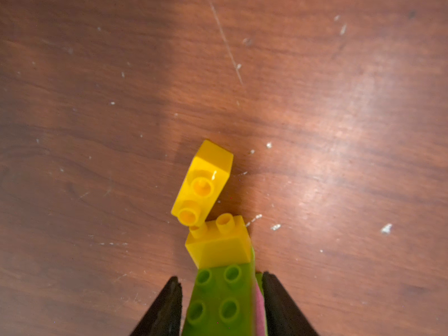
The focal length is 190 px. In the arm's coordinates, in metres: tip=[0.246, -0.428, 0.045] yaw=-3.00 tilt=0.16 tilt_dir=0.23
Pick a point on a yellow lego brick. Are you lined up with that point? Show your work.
Yellow lego brick: at (206, 177)
Spot straight below the gripper: (231, 236)
Error right in the image: about -0.008 m
Error up in the image: about 0.052 m
Image right, in the arm's axes = (cos(yaw), sin(yaw)) = (cos(-3.00), sin(-3.00)) = (-0.990, -0.141)
Image up, in the arm's axes = (-sin(yaw), cos(yaw)) = (0.141, -0.990)
Move = error right * image right + error up * image up = -0.008 * (-0.990, -0.141) + 0.052 * (0.141, -0.990) = (0.015, -0.050) m
Target = tip + move = (0.246, -0.428) + (0.015, -0.050) = (0.261, -0.478) m
Length of the move = sqrt(0.015^2 + (-0.050)^2) = 0.052 m
Lined up (within 0.02 m)? 0.052 >= 0.02, so no
